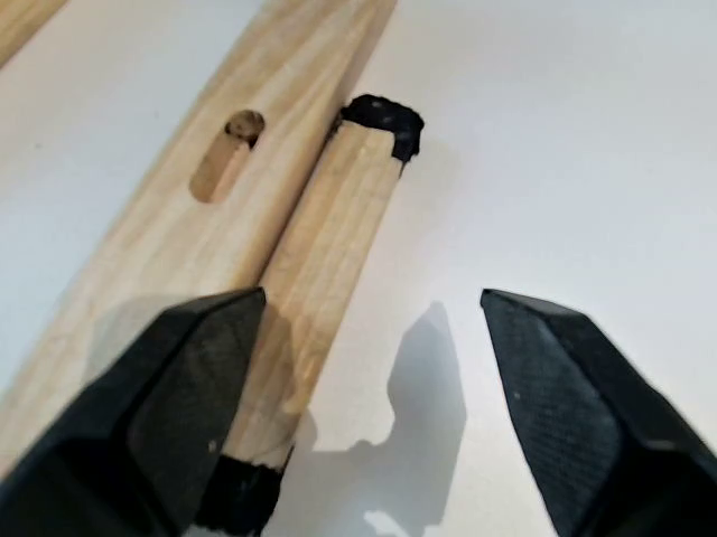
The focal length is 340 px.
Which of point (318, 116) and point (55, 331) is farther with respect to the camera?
point (318, 116)

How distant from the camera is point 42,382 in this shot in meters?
0.085

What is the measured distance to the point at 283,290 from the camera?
0.105 metres

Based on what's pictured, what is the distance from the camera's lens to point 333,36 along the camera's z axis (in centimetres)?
12.5

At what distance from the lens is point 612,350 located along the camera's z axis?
0.061m

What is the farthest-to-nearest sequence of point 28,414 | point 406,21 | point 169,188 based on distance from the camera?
point 406,21, point 169,188, point 28,414

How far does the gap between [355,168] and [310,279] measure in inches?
1.69

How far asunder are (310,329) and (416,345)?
0.037m

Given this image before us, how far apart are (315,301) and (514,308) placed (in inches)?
2.23

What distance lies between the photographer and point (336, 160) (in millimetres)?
119

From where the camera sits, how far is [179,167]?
0.105m

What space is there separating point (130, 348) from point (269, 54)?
0.110 metres

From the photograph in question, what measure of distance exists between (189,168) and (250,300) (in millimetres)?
49

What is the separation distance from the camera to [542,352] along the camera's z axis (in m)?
0.068

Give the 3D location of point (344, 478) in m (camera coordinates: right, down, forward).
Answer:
(-0.006, 0.057, 0.101)

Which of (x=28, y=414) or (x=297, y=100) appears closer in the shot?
(x=28, y=414)

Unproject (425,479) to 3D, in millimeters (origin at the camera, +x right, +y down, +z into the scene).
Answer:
(18, 59, 102)

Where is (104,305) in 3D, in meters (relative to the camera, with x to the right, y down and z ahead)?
(-0.070, 0.006, 0.092)

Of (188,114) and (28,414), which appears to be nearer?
(28,414)

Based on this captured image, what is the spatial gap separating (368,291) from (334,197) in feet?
0.112

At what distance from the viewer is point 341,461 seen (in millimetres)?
102

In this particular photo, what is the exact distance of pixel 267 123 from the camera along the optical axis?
112 millimetres

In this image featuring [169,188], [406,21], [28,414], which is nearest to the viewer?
[28,414]
